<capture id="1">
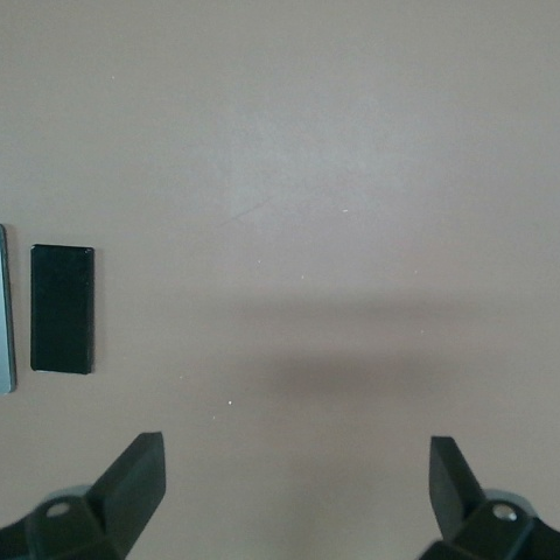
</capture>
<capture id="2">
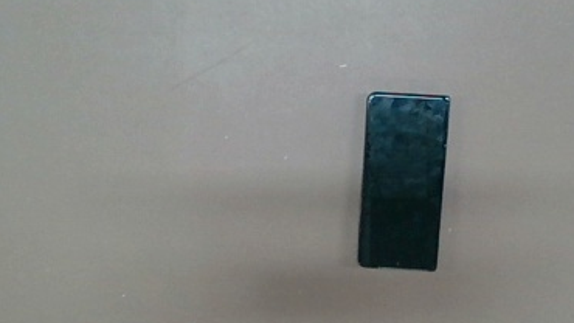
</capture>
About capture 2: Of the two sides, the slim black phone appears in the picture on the right.
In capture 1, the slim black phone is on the left.
